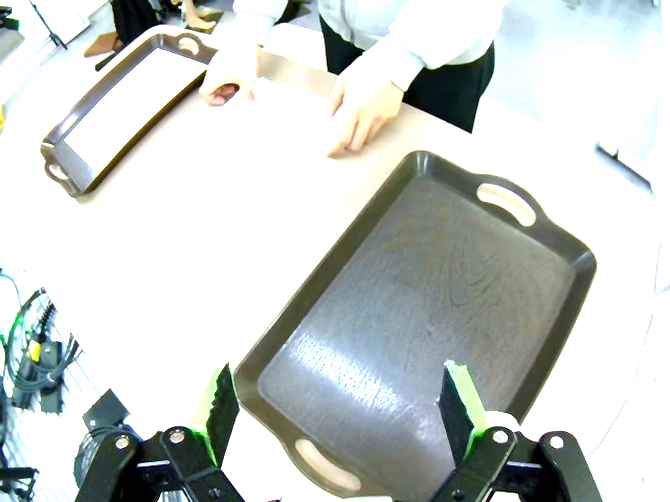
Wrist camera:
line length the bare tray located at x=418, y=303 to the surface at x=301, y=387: 0.164 metres
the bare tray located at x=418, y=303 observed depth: 0.427 metres
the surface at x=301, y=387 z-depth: 0.408 metres
